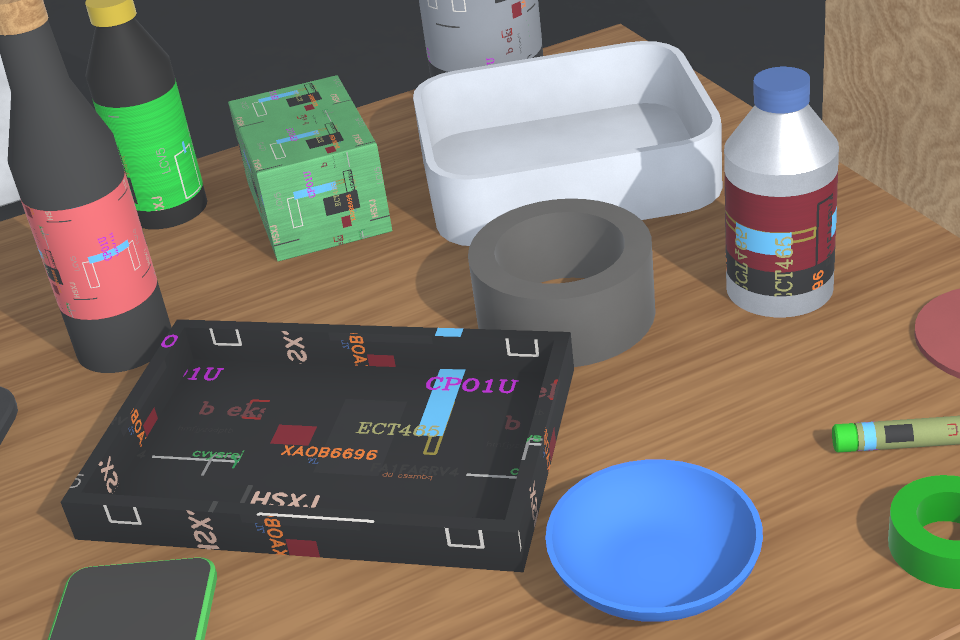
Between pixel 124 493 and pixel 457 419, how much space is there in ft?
0.60

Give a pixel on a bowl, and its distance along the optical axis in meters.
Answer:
(654,539), 0.677 meters

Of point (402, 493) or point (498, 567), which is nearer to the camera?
point (498, 567)

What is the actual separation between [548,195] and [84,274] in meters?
0.29

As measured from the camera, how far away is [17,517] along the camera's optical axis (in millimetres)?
750

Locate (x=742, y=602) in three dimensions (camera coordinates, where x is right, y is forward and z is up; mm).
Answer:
(120, 644, -130)

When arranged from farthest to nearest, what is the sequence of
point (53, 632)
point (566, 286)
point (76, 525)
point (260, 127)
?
point (260, 127) → point (566, 286) → point (76, 525) → point (53, 632)

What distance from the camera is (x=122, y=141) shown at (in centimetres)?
94.3

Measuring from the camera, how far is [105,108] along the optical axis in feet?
3.06

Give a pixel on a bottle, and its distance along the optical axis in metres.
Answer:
(143, 116), 0.932 metres

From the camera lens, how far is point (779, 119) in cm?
76.0

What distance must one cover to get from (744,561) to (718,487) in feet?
0.15

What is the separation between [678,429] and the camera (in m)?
0.75

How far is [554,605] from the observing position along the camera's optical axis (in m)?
0.66

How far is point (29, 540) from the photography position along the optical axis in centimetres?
73.4

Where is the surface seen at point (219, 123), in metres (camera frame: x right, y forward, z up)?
(-0.471, 2.535, 0.355)

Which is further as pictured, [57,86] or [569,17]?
[569,17]

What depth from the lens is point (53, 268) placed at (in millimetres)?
810

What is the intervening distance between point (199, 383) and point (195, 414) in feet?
0.10
